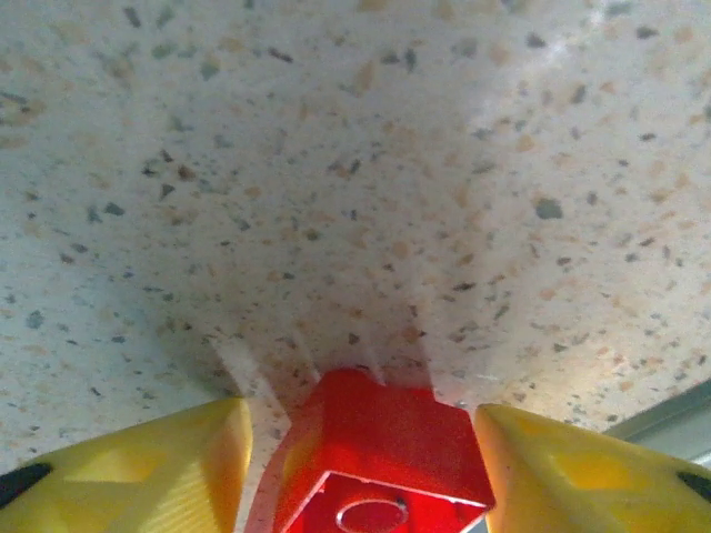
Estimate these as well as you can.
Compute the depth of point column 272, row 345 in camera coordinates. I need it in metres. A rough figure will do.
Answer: about 0.08m
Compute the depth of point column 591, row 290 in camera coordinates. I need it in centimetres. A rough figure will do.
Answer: about 8cm
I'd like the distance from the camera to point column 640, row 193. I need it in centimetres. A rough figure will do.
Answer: about 7cm
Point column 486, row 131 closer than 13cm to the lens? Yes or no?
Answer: yes
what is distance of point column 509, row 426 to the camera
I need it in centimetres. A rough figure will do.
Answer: about 8cm
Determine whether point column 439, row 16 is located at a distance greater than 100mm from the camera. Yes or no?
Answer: no
